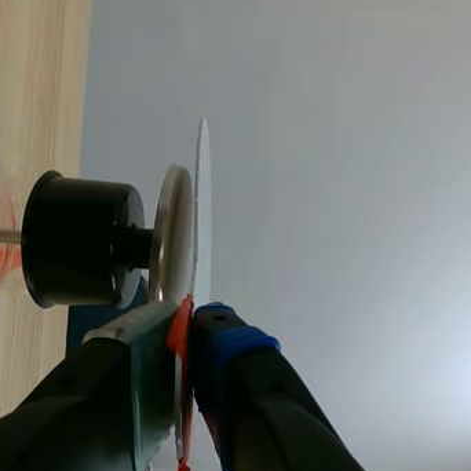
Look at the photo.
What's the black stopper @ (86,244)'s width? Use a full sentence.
The physical width of the black stopper @ (86,244) comes out to 33mm.
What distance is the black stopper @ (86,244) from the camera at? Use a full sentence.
The distance between the lens and the black stopper @ (86,244) is 140mm.
